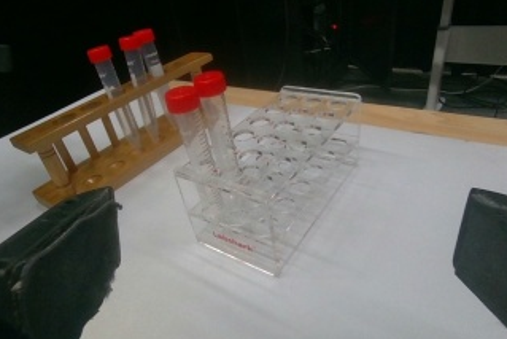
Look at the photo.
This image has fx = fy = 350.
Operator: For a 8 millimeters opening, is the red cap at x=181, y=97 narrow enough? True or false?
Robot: False
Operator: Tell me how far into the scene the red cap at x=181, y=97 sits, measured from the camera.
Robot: ~209 millimeters
